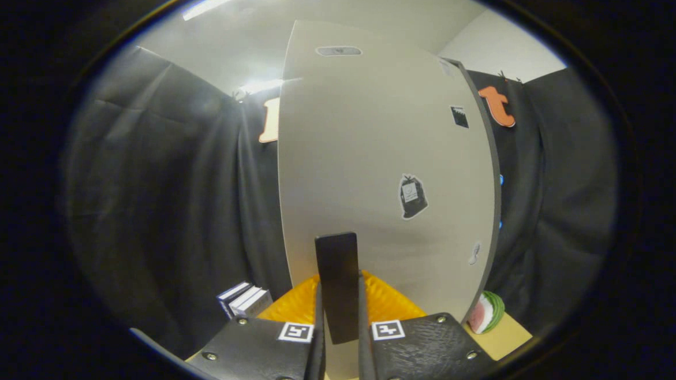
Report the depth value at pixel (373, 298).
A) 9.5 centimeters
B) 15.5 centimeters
A
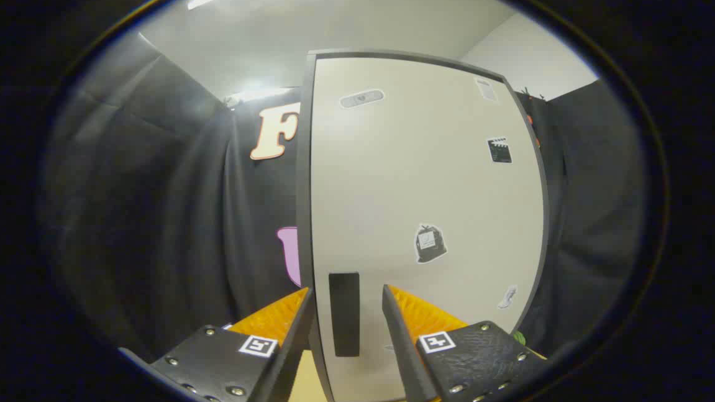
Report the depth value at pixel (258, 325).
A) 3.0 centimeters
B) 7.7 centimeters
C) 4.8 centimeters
B
